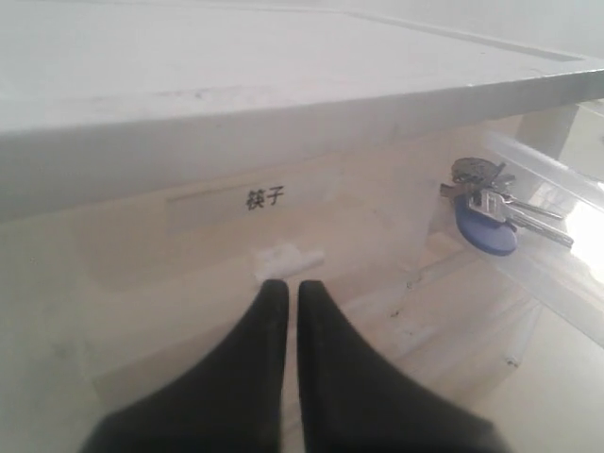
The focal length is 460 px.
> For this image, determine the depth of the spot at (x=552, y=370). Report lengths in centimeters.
about 36.8 centimeters
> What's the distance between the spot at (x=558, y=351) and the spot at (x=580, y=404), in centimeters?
about 5.4 centimeters
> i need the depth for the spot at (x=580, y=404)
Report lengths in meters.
about 0.340 meters
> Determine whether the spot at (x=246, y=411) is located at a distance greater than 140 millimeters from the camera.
no
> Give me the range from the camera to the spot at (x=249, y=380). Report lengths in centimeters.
about 6.9 centimeters
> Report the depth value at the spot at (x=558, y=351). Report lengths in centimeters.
about 38.8 centimeters
